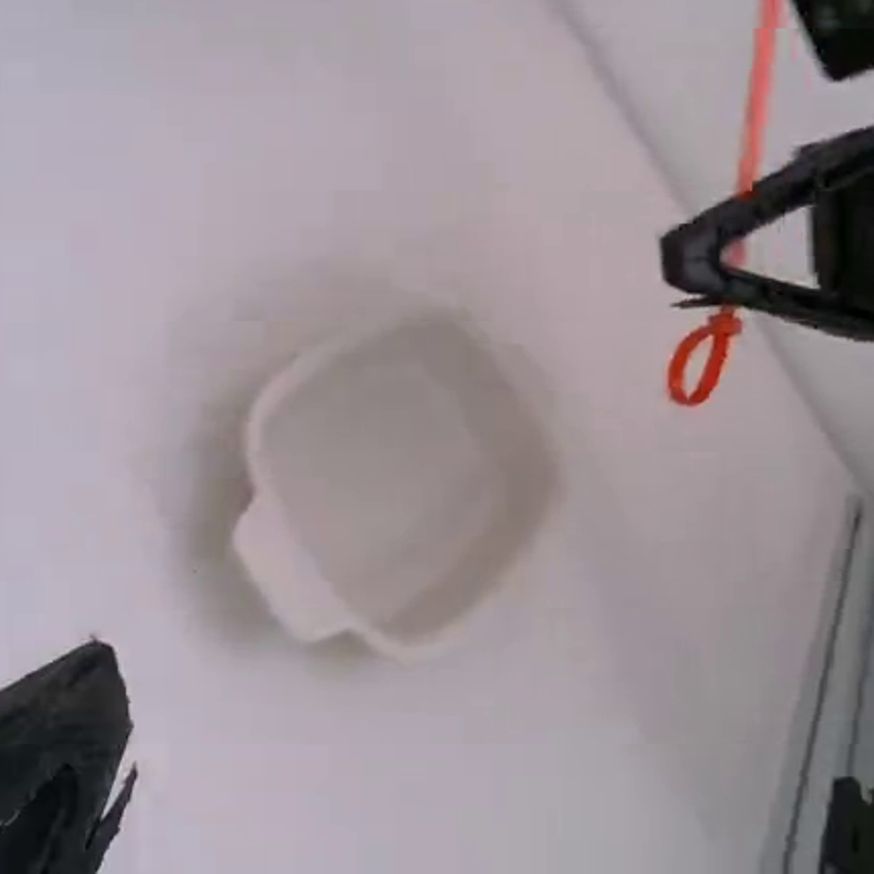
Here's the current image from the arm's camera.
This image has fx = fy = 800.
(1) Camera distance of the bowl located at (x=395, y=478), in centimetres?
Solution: 42 centimeters.
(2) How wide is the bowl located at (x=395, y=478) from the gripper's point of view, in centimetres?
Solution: 14 centimeters.
